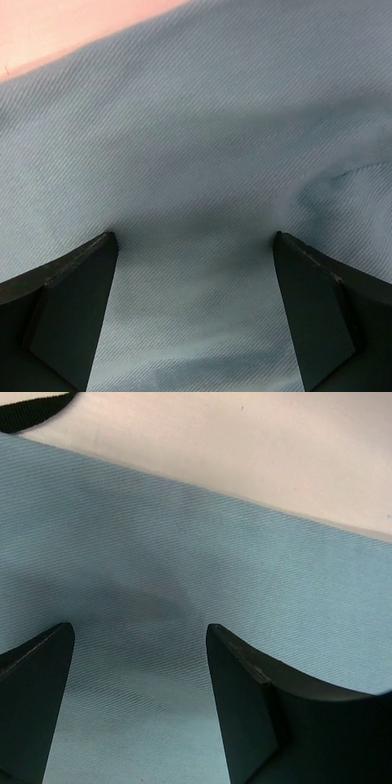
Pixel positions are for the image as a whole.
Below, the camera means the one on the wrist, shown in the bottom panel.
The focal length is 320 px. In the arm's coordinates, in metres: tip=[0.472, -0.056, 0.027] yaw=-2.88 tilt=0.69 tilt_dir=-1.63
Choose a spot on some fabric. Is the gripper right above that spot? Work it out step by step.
Fabric: pixel (139, 548)
Spot straight below the gripper: (134, 622)
Error right in the picture ≈ 0.002 m
Error up in the picture ≈ 0.037 m
Picture right, in the arm's axes = (cos(yaw), sin(yaw)) = (cos(-2.88), sin(-2.88)) = (-0.966, -0.259)
Picture up, in the arm's axes = (-sin(yaw), cos(yaw)) = (0.259, -0.966)
Move = error right × picture right + error up × picture up = 0.002 × (-0.966, -0.259) + 0.037 × (0.259, -0.966) = (0.008, -0.036) m
Goal = tip + move = (0.472, -0.056) + (0.008, -0.036) = (0.480, -0.092) m
Length of the move = √(0.008² + (-0.036)²) = 0.037 m
Lined up (within 0.02 m)? 0.037 ≥ 0.02, so no
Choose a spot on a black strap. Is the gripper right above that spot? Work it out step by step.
Black strap: pixel (27, 412)
Spot straight below the gripper: (134, 622)
Error right in the picture ≈ -0.043 m
Error up in the picture ≈ 0.092 m
Picture right, in the arm's axes = (cos(yaw), sin(yaw)) = (cos(-2.88), sin(-2.88)) = (-0.966, -0.259)
Picture up, in the arm's axes = (-sin(yaw), cos(yaw)) = (0.259, -0.966)
Move = error right × picture right + error up × picture up = -0.043 × (-0.966, -0.259) + 0.092 × (0.259, -0.966) = (0.065, -0.078) m
Goal = tip + move = (0.472, -0.056) + (0.065, -0.078) = (0.537, -0.134) m
Length of the move = √(0.065² + (-0.078)²) = 0.102 m
Lined up (within 0.02 m)? 0.102 ≥ 0.02, so no
